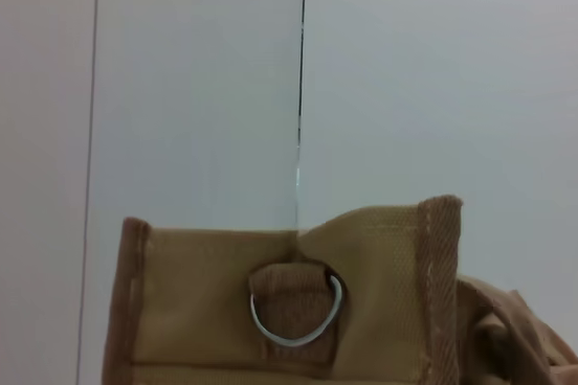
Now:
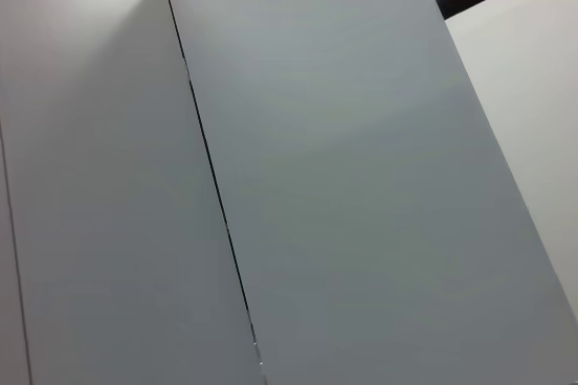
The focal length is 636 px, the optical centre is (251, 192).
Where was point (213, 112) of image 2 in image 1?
out of view
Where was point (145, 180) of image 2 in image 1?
out of view
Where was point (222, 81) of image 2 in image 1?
out of view
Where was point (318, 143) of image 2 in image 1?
out of view
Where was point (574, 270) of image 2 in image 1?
out of view
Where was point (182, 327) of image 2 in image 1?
[228, 58]
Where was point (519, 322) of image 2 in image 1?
[549, 142]
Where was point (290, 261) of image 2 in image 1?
[348, 30]
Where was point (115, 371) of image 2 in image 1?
[159, 71]
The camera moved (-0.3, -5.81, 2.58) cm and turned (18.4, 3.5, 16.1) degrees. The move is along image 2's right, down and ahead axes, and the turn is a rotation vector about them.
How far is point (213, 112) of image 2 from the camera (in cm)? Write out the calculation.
Same point in image 1: out of view, so can't triangulate
Depth by eye ≈ 108.0 cm
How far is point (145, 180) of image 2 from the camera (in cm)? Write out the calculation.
Same point in image 1: out of view, so can't triangulate
Depth by eye ≈ 86.4 cm
